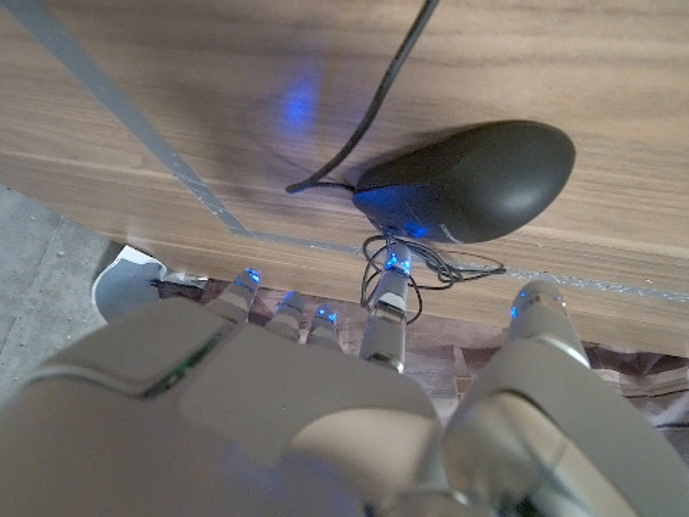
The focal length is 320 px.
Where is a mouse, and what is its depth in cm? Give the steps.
Location: (464, 188)
Endpoints: (448, 136), (489, 239)
Span in the image = √((489 − 448)² + (239 − 136)²) = 111 px
Actual span ≈ 4.8 cm
Distance = focal length × actual span / span in the image = 320 × 4.8 / 111 = 13.8 cm
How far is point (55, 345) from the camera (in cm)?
38.9
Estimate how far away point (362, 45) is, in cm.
10.9
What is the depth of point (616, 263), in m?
0.230
